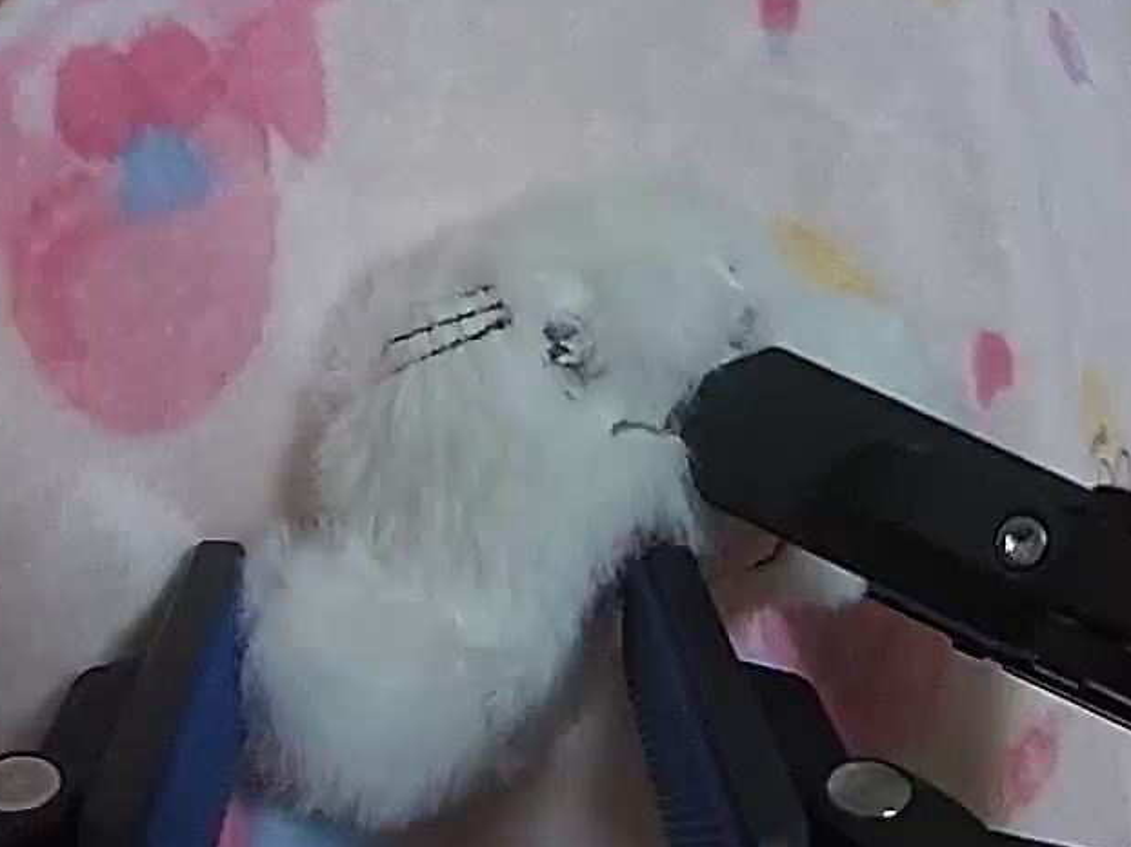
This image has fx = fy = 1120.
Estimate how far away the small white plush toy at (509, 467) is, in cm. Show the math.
Actual size ≈ 4.3 cm
Edges: (352, 291), (610, 580)
Apparent size = sqrt((610 - 352)^2 + (580 - 291)^2) = 387 px
Distance from the camera = focal length * actual size / apparent size = 1120 * 4.3 / 387 = 12.4 cm
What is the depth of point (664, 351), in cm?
12.7
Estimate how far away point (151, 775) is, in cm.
7.9
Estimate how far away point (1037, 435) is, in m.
0.248
